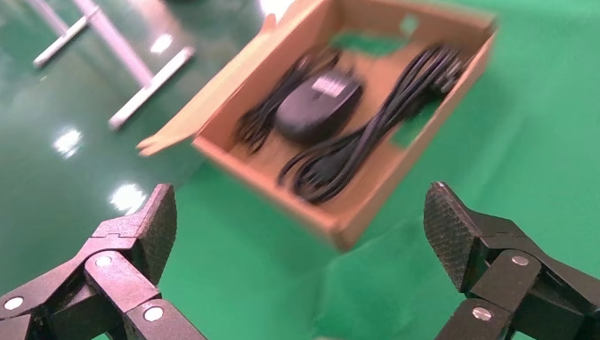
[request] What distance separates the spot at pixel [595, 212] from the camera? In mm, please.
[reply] About 304 millimeters
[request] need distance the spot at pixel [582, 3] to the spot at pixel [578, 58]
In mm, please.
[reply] About 74 millimeters
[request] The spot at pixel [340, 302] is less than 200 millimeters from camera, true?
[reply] No
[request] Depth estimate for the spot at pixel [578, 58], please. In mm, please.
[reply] About 373 millimeters
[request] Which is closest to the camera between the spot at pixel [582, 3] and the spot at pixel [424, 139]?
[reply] The spot at pixel [424, 139]
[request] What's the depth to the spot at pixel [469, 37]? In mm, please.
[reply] About 384 millimeters
